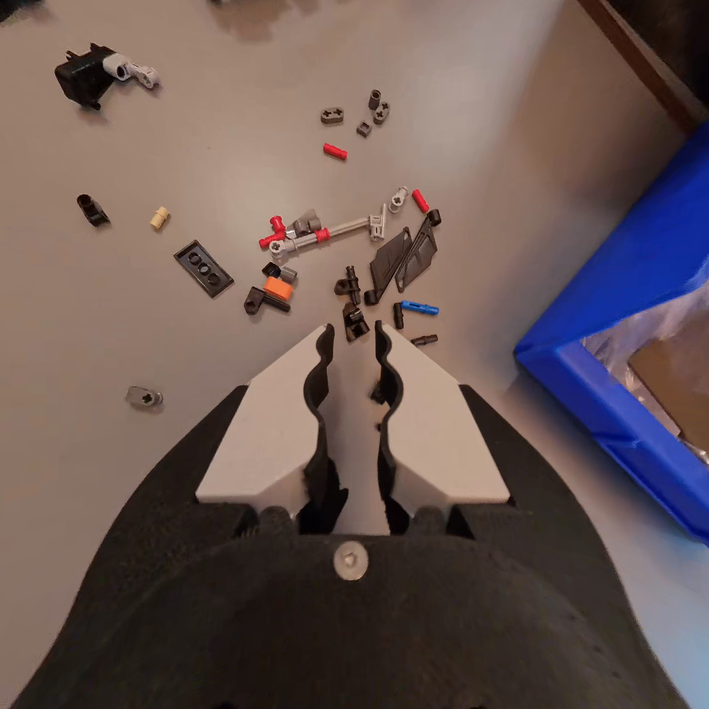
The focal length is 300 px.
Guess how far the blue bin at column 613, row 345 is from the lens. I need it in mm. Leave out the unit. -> 169
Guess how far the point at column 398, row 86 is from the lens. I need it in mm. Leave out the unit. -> 209
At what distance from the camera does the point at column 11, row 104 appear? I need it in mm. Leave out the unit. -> 170
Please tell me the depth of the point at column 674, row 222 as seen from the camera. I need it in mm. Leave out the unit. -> 140
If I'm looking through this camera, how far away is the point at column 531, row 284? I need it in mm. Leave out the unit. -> 204
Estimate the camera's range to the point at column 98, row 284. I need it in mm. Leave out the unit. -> 164
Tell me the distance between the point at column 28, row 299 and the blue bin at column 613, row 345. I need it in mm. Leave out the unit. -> 322
